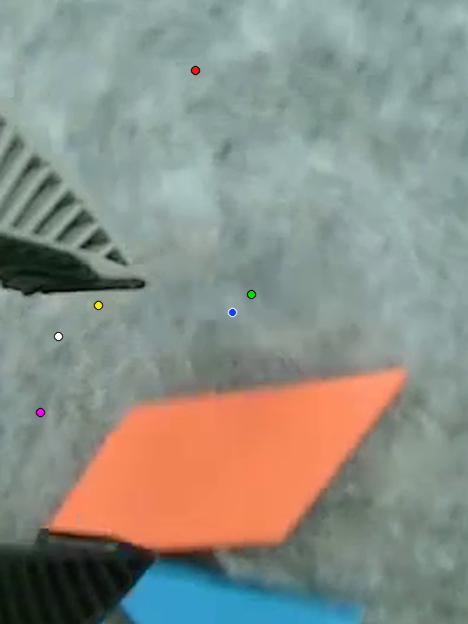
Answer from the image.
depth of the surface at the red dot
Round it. Approx. 14 cm.
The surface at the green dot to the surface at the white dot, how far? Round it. Approx. 4 cm.
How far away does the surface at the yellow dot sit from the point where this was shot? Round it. Approx. 15 cm.
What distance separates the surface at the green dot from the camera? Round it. Approx. 14 cm.
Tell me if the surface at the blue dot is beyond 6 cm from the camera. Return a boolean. True
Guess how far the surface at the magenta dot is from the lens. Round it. Approx. 15 cm.
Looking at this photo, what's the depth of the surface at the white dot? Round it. Approx. 15 cm.
